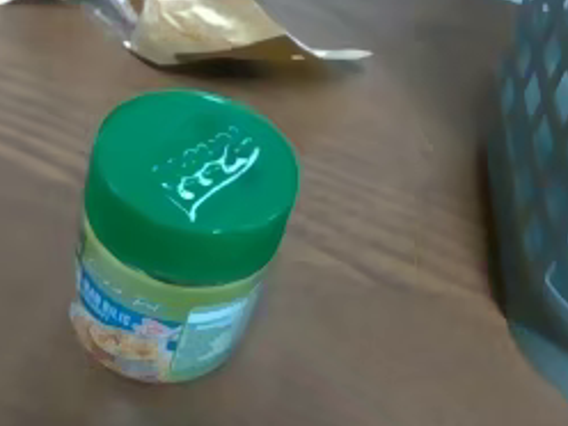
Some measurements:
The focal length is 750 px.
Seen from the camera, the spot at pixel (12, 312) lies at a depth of 273 millimeters.
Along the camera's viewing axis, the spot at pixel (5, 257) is 288 millimeters out.
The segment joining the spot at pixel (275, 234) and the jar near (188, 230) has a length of 34 millimeters.
